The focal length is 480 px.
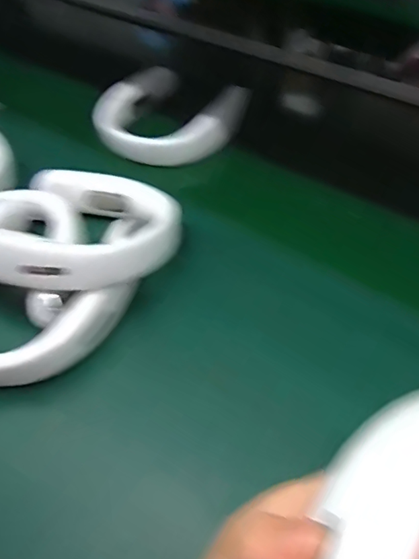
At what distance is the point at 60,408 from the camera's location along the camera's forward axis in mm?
498

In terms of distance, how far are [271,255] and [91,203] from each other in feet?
0.728

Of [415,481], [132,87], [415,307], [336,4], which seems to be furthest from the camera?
[336,4]

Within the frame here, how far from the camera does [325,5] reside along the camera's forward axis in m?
1.351

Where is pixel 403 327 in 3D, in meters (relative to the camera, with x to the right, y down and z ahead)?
(0.226, 0.056, 0.532)

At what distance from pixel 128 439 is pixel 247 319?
0.567 ft

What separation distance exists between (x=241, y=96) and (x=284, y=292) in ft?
1.206

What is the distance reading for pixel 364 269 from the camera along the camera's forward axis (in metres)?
0.549

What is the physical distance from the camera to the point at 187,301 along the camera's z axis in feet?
1.751

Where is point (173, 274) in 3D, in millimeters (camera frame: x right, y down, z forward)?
(-36, -7, 542)

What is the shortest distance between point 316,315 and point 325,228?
0.105 m

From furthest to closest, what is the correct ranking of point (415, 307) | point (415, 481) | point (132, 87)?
point (132, 87) → point (415, 307) → point (415, 481)

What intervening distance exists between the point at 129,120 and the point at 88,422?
0.459 meters

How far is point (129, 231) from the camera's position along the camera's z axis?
51.5 centimetres

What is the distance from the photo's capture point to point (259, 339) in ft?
1.828

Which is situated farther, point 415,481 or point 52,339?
point 52,339

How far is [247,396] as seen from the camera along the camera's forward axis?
0.554 meters

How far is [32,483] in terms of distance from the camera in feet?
1.634

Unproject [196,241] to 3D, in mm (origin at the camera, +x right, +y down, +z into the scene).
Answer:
(-12, -45, 553)

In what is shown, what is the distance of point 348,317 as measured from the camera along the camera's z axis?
55.3 centimetres

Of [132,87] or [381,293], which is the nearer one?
[381,293]

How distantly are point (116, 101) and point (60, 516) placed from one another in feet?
1.798

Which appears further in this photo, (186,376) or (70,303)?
(186,376)
